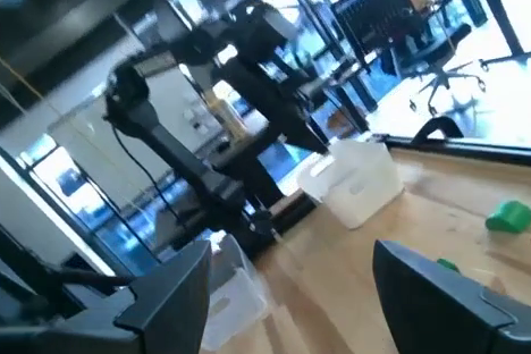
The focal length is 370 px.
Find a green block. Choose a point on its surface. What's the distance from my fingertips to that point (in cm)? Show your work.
Where the fingertips would meet: at (298, 254), depth ≈ 10.9 cm
Green block: at (511, 219), depth ≈ 39.5 cm
Ahead = object depth - fingertip depth = 39.5 - 10.9 = 28.6 cm
Right of the fingertips ≈ 25.8 cm
Down from the fingertips ≈ 1.2 cm
Distance = √(ahead² + right² + down²) = √(28.6² + 25.8² + 1.2²) = 38.5 cm
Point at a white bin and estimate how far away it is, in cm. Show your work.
Position in the image: (350, 180)
Opposite edges: (324, 203), (387, 151)
Size in the image = √((387 - 324)² + (203 - 151)²) = 82 px
Physical size ≈ 13.1 cm
Depth = focal length · physical size / size in the image = 370 · 13.1 / 82 = 59.1 cm
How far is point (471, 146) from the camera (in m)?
0.565
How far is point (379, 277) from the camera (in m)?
0.101
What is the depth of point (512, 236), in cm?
39.7
